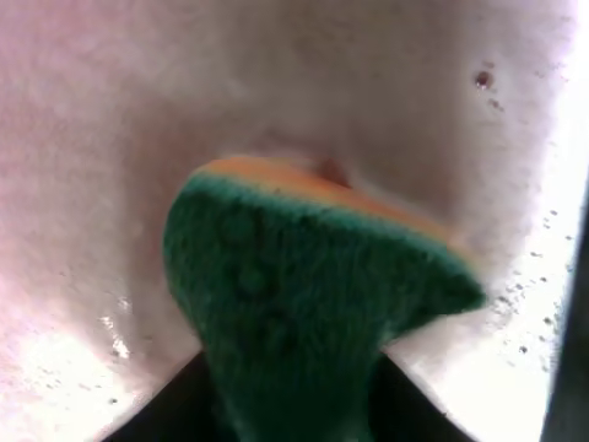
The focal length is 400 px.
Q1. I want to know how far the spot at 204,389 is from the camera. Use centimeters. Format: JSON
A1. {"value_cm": 7.3}

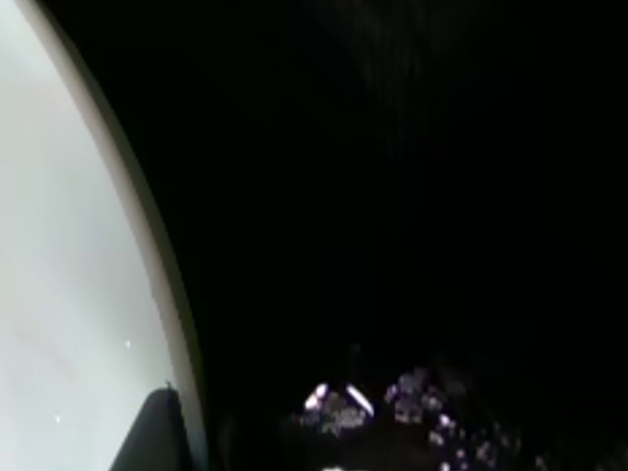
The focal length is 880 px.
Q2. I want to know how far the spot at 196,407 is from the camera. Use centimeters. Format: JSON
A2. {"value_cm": 9.3}

